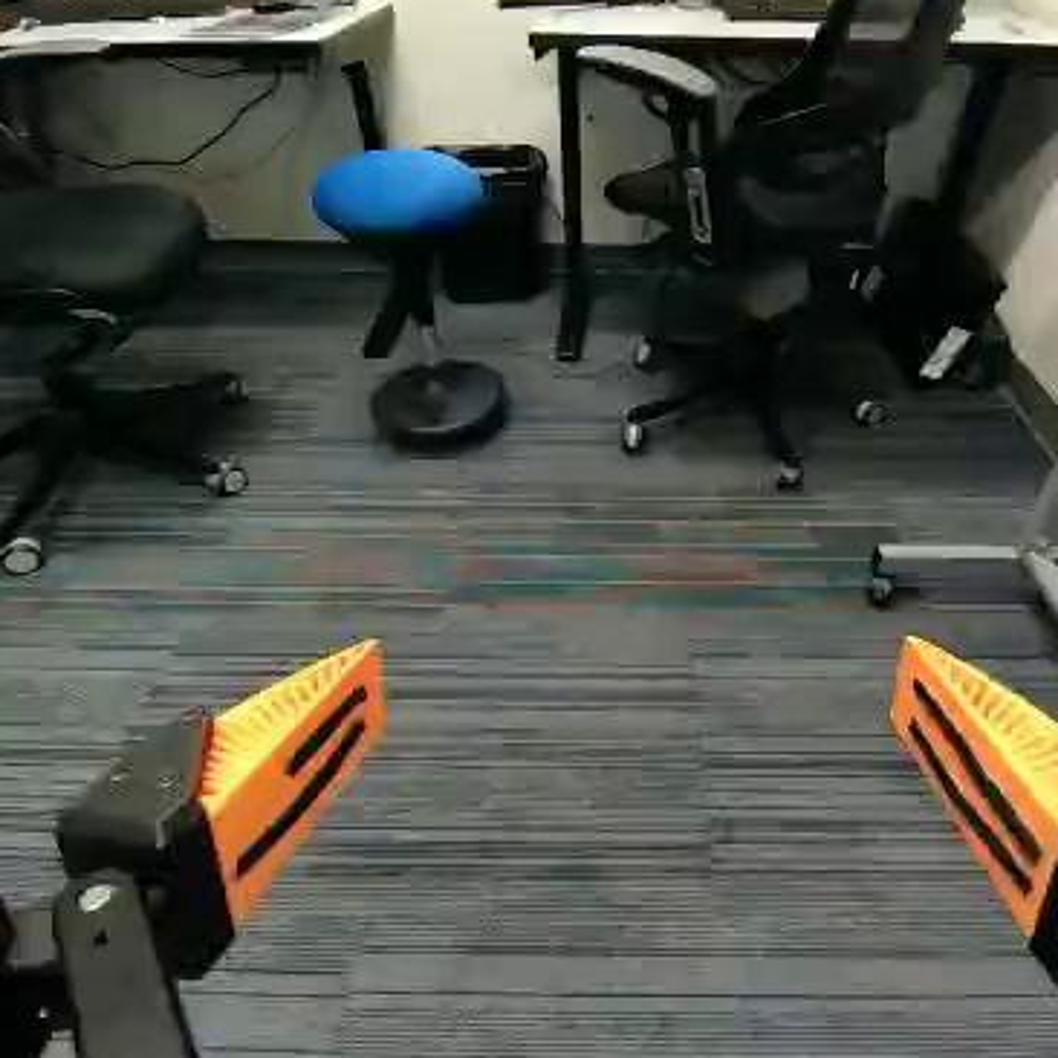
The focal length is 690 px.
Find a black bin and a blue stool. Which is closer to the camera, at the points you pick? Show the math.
Black bin: at (495, 258), depth ≈ 211.1 cm
Blue stool: at (400, 206), depth ≈ 124.1 cm
Compare the depths: 124.1 < 211.1
Answer: blue stool
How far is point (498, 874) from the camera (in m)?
0.926
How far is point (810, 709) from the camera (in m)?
1.114
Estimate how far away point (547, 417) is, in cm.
172.9
